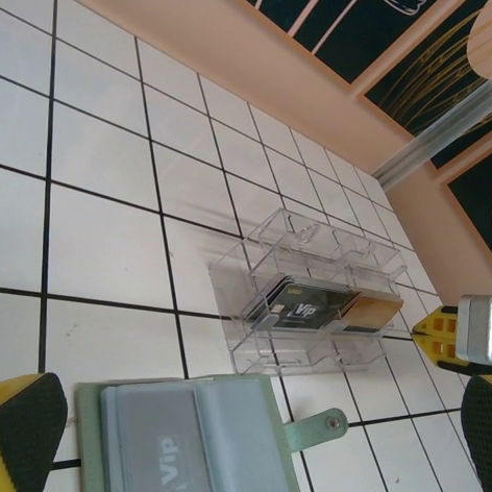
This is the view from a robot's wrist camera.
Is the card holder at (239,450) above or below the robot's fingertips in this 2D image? Below.
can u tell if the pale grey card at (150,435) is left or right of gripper Left.
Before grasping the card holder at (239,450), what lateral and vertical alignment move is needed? Left: 1.5cm and down: 18.2cm.
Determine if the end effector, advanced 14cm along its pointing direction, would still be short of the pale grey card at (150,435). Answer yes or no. No.
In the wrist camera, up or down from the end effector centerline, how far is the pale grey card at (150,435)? Down: 13.9cm.
